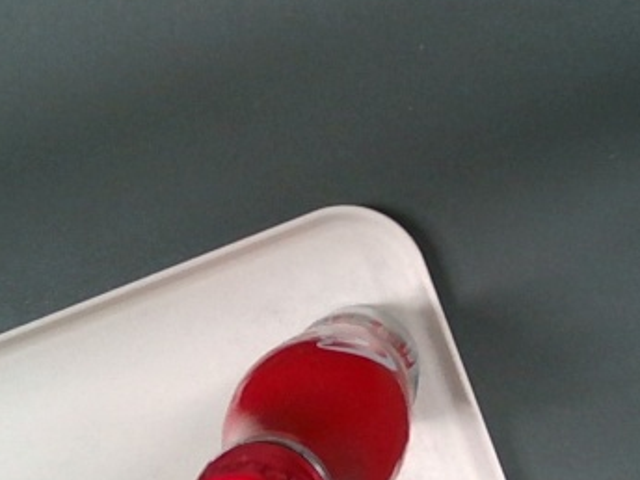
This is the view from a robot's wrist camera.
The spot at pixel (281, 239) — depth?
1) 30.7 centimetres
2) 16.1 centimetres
1
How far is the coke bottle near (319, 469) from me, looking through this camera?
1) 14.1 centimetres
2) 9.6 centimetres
1
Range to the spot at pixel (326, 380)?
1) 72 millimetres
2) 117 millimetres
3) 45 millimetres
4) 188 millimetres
4
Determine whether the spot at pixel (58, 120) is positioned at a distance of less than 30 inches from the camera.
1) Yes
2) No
1
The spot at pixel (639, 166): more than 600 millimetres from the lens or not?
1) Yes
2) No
2
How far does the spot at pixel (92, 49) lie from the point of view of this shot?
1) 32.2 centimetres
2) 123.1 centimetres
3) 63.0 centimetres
1
